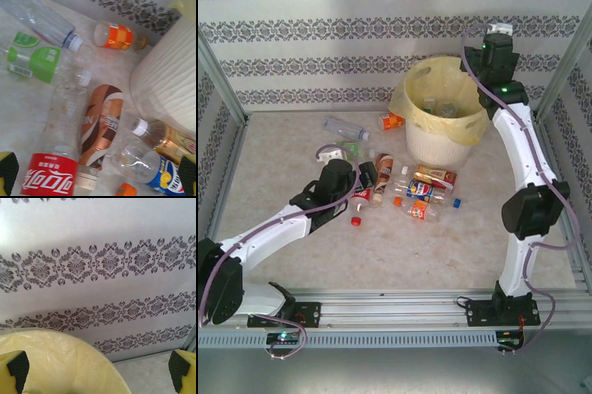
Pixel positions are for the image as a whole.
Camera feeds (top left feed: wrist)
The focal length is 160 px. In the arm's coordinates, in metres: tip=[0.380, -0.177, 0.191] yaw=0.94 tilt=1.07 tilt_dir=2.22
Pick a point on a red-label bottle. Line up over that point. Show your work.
Red-label bottle: at (49, 179)
Where the gripper would land: (49, 179)
Error right in the image ~ 0.000 m
Error up in the image ~ 0.000 m
Image right, in the arm's axes = (cos(yaw), sin(yaw)) = (cos(0.94), sin(0.94)) = (0.590, 0.808)
Image up, in the arm's axes = (-sin(yaw), cos(yaw)) = (-0.808, 0.590)
Move = error right * image right + error up * image up = 0.000 * (0.590, 0.808) + 0.000 * (-0.808, 0.590) = (0.000, 0.000) m
Goal = tip + move = (0.380, -0.177) + (0.000, 0.000) = (0.380, -0.177) m
Length of the move = sqrt(0.000**2 + 0.000**2) = 0.000 m
Lined up to begin with (within 0.02 m)? 0.000 < 0.02, so yes
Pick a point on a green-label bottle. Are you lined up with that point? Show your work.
Green-label bottle: at (34, 58)
Where the gripper would land: (49, 179)
Error right in the image ~ -0.048 m
Error up in the image ~ 0.167 m
Image right, in the arm's axes = (cos(yaw), sin(yaw)) = (cos(0.94), sin(0.94)) = (0.590, 0.808)
Image up, in the arm's axes = (-sin(yaw), cos(yaw)) = (-0.808, 0.590)
Move = error right * image right + error up * image up = -0.048 * (0.590, 0.808) + 0.167 * (-0.808, 0.590) = (-0.163, 0.060) m
Goal = tip + move = (0.380, -0.177) + (-0.163, 0.060) = (0.217, -0.117) m
Length of the move = sqrt((-0.163)**2 + 0.060**2) = 0.174 m
Lined up (within 0.02 m)? 0.174 >= 0.02, so no
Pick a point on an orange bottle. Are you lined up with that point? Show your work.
Orange bottle: at (114, 35)
Where the gripper would land: (49, 179)
Error right in the image ~ 0.097 m
Error up in the image ~ 0.300 m
Image right, in the arm's axes = (cos(yaw), sin(yaw)) = (cos(0.94), sin(0.94)) = (0.590, 0.808)
Image up, in the arm's axes = (-sin(yaw), cos(yaw)) = (-0.808, 0.590)
Move = error right * image right + error up * image up = 0.097 * (0.590, 0.808) + 0.300 * (-0.808, 0.590) = (-0.185, 0.255) m
Goal = tip + move = (0.380, -0.177) + (-0.185, 0.255) = (0.195, 0.078) m
Length of the move = sqrt((-0.185)**2 + 0.255**2) = 0.315 m
Lined up (within 0.02 m)? 0.315 >= 0.02, so no
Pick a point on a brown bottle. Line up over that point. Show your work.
Brown bottle: at (101, 125)
Where the gripper would land: (49, 179)
Error right in the image ~ 0.068 m
Error up in the image ~ 0.080 m
Image right, in the arm's axes = (cos(yaw), sin(yaw)) = (cos(0.94), sin(0.94)) = (0.590, 0.808)
Image up, in the arm's axes = (-sin(yaw), cos(yaw)) = (-0.808, 0.590)
Move = error right * image right + error up * image up = 0.068 * (0.590, 0.808) + 0.080 * (-0.808, 0.590) = (-0.025, 0.102) m
Goal = tip + move = (0.380, -0.177) + (-0.025, 0.102) = (0.355, -0.075) m
Length of the move = sqrt((-0.025)**2 + 0.102**2) = 0.105 m
Lined up to begin with (within 0.02 m)? 0.105 >= 0.02, so no
